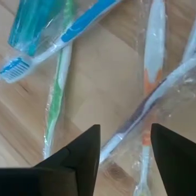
(1) depth of point (42,99)
Measure in centimetres.
Solution: Roughly 18.4 cm.
(2) I need to know: is point (140,43) over 30 cm from the camera? True or false?
Solution: False.
(3) Of the two, the purple-handled toothbrush @ (132,122) and point (165,142), which one is farther back?
Solution: The purple-handled toothbrush @ (132,122).
(4) Please tell me the depth of point (194,128) as seen from the camera. Measure in centimetres.
Solution: Roughly 12.8 cm.
(5) Which one is deeper in the image, point (169,102) or point (53,47)?
Solution: Point (53,47).
(6) I'm wondering how far point (66,15) is from the purple-handled toothbrush @ (132,122). Measure in centimetres.
Solution: Roughly 10.9 cm.
(7) I'd like the distance from the camera to point (66,15). Measure in centimetres.
Solution: Roughly 15.7 cm.
